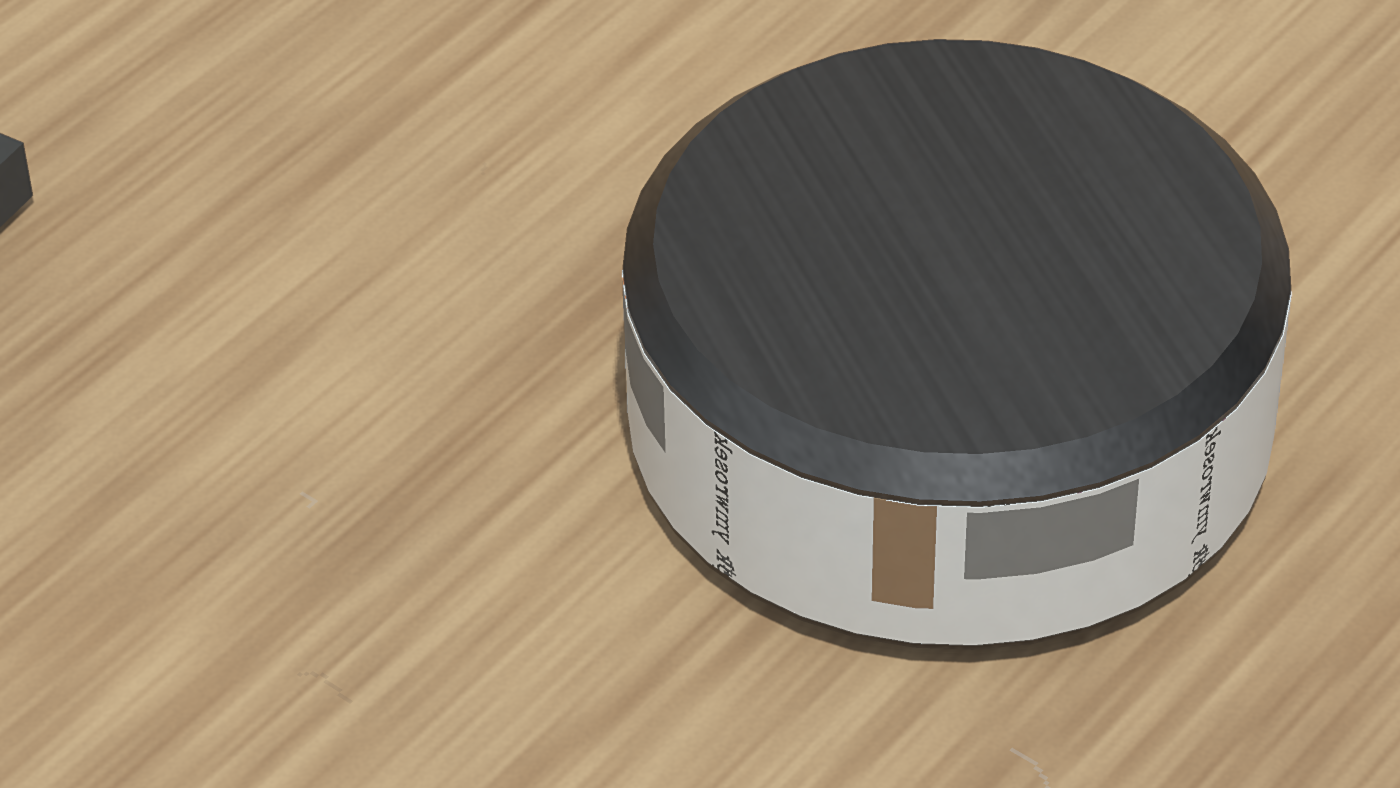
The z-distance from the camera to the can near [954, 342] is 496 millimeters.
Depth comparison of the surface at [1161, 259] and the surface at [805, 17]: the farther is the surface at [805, 17].
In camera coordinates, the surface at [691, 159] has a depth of 520 millimeters.
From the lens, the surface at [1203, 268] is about 504 millimeters away.
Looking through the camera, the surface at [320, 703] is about 502 millimeters away.
